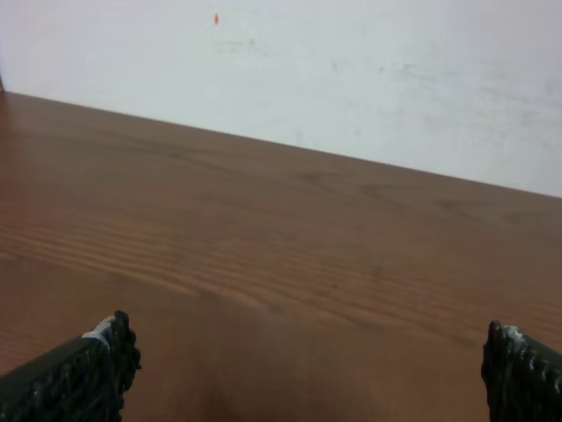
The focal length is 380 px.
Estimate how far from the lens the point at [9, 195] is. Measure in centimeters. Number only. 42.1
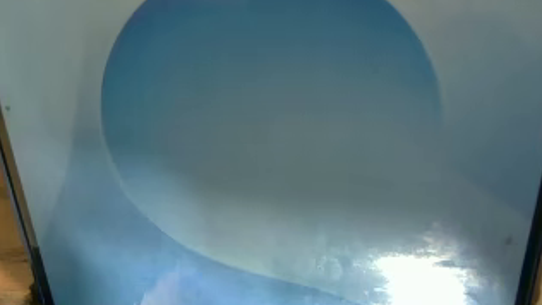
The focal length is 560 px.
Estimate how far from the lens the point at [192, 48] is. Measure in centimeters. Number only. 7.4
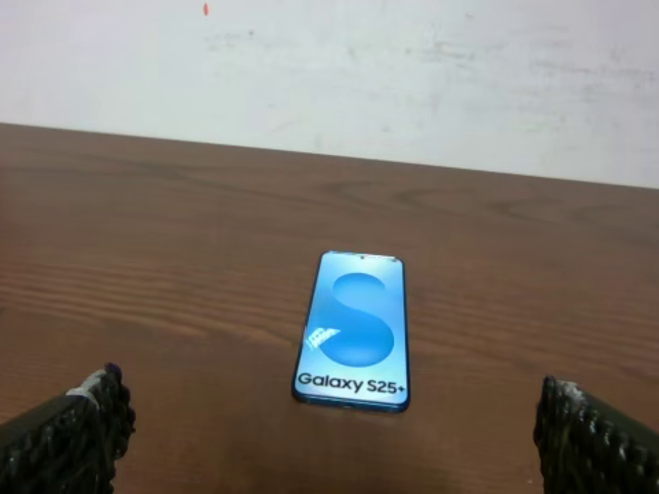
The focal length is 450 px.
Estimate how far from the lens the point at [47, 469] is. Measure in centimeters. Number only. 7.5
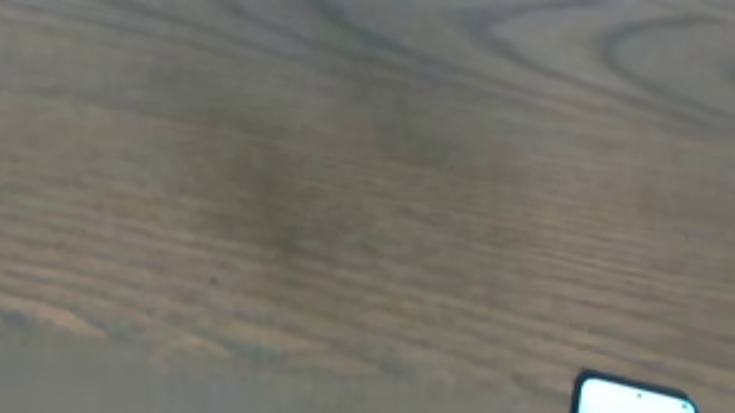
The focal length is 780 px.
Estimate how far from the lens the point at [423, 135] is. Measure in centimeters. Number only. 51.8
